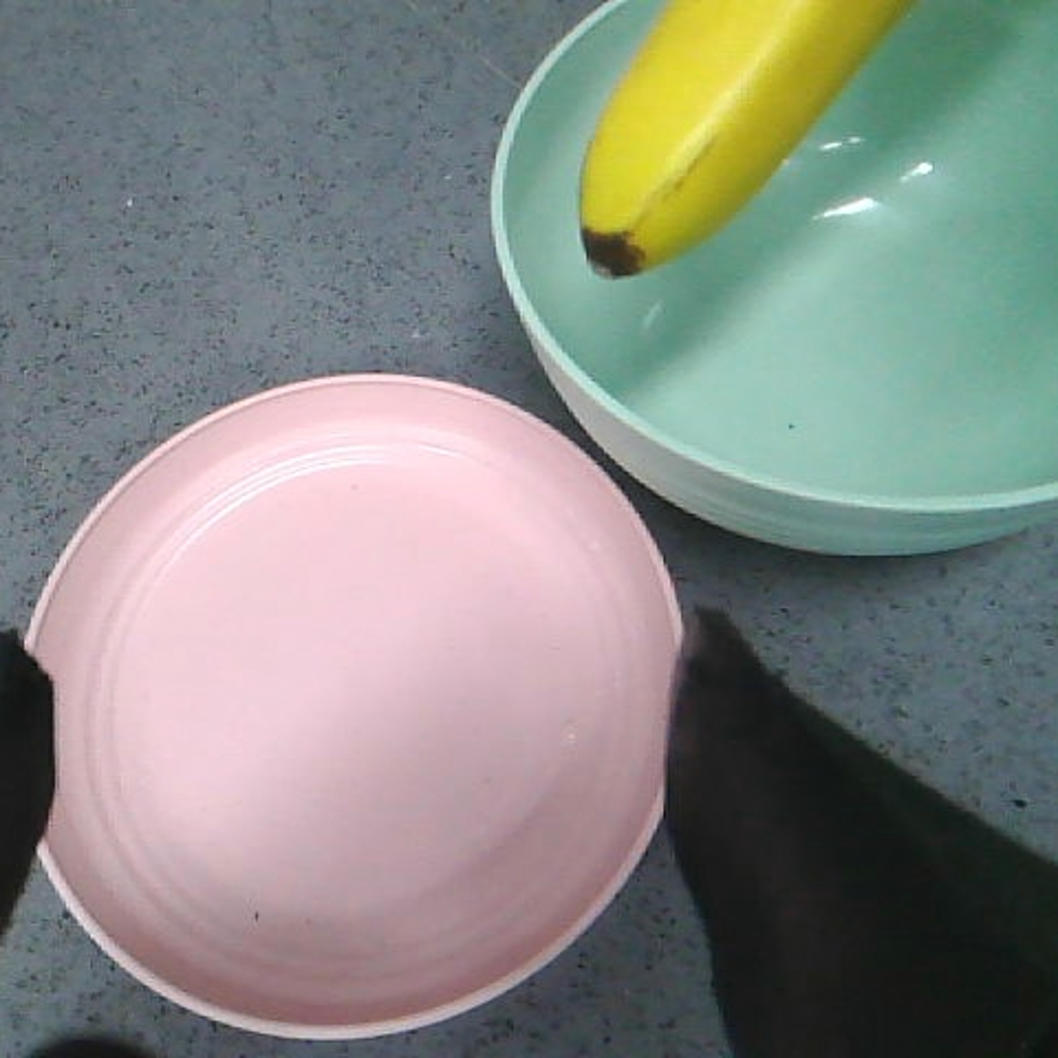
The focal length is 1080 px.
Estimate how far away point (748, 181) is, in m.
0.23
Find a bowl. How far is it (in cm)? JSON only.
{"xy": [851, 375], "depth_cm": 35.4}
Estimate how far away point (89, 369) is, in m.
0.42
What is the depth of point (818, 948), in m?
0.09
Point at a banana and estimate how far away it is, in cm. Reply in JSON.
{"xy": [728, 78], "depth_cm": 21.7}
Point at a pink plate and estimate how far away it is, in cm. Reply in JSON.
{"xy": [355, 640], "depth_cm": 34.1}
